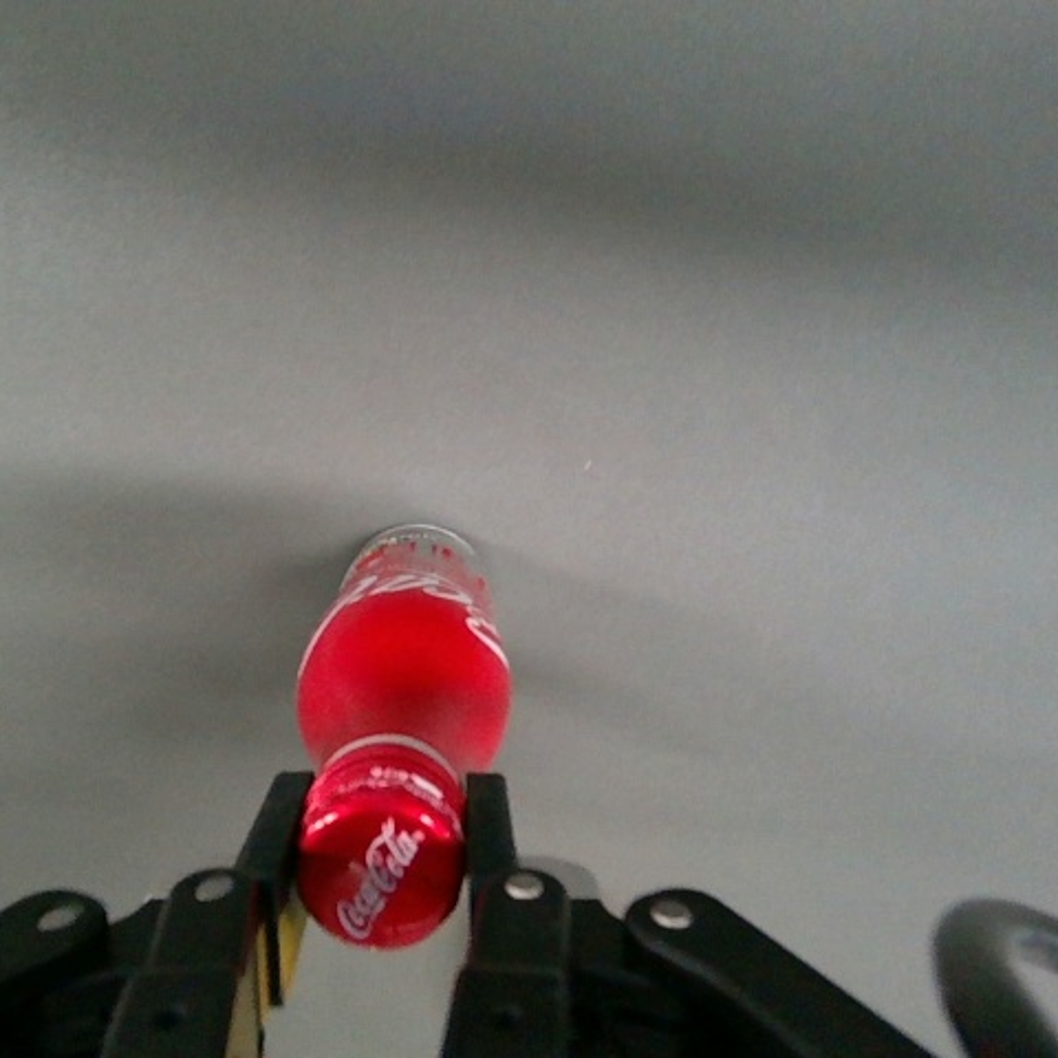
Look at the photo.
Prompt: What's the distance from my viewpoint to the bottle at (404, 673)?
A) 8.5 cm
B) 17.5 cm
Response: B)

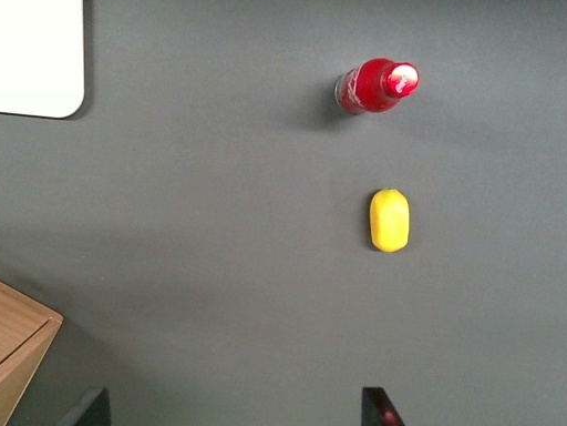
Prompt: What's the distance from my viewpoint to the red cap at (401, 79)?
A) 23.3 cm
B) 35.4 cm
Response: B)

